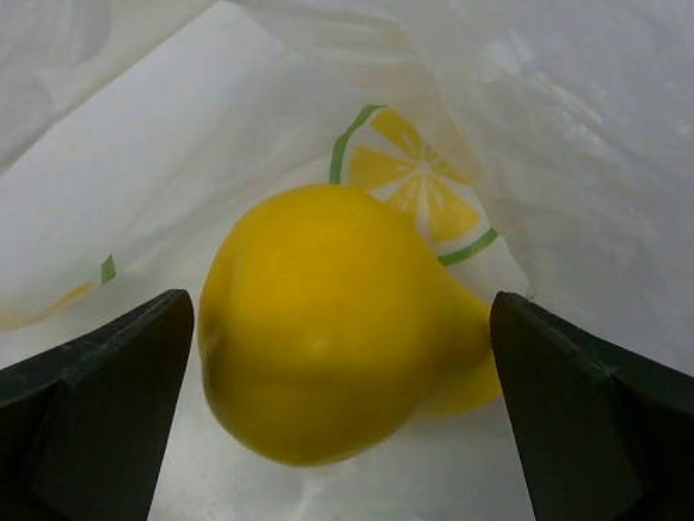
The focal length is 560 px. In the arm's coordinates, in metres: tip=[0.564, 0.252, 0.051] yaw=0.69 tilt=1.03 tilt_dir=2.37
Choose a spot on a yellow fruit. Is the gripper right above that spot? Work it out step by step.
Yellow fruit: pixel (316, 326)
Where the gripper would land: (339, 302)
Error right in the image ≈ 0.001 m
Error up in the image ≈ -0.006 m
Image right, in the arm's axes = (cos(yaw), sin(yaw)) = (cos(0.69), sin(0.69)) = (0.771, 0.637)
Image up, in the arm's axes = (-sin(yaw), cos(yaw)) = (-0.637, 0.771)
Move = error right * image right + error up * image up = 0.001 * (0.771, 0.637) + (-0.006) * (-0.637, 0.771) = (0.005, -0.004) m
Target = tip + move = (0.564, 0.252) + (0.005, -0.004) = (0.569, 0.248) m
Length of the move = sqrt(0.005^2 + (-0.004)^2) = 0.006 m
Lined up (within 0.02 m)? 0.006 < 0.02, so yes
